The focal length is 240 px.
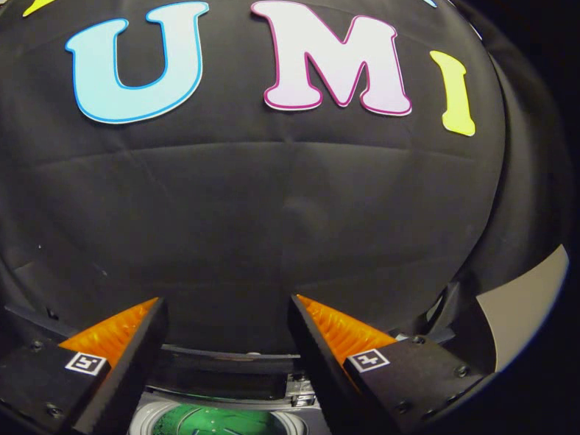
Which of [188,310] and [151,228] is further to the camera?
[188,310]

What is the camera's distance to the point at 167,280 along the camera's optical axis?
0.558 metres

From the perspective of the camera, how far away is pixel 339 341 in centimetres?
10.3

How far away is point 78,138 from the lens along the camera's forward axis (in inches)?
14.07

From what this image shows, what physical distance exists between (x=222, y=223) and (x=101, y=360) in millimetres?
476

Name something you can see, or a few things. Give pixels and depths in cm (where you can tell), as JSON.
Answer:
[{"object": "washing machine", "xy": [224, 398]}, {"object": "green cloth", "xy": [202, 432]}, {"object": "black cloth wall", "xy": [224, 216], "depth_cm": 51.4}, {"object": "pale panel", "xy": [525, 305]}]

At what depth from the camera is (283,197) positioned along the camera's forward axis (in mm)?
523

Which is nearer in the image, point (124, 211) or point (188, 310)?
point (124, 211)

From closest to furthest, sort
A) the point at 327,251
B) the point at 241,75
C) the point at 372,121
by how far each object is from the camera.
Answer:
1. the point at 241,75
2. the point at 372,121
3. the point at 327,251

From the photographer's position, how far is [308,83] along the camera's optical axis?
0.423m

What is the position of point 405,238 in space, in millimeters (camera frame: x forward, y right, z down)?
(657, 349, 72)

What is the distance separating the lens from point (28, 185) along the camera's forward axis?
1.192 ft

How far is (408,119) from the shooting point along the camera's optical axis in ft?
1.664

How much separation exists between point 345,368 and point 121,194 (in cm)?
55.5

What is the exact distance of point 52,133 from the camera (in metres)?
0.327

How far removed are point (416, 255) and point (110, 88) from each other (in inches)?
38.20

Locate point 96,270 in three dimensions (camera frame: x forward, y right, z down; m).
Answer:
(0.508, -0.538, 0.184)

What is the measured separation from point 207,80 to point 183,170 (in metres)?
0.221
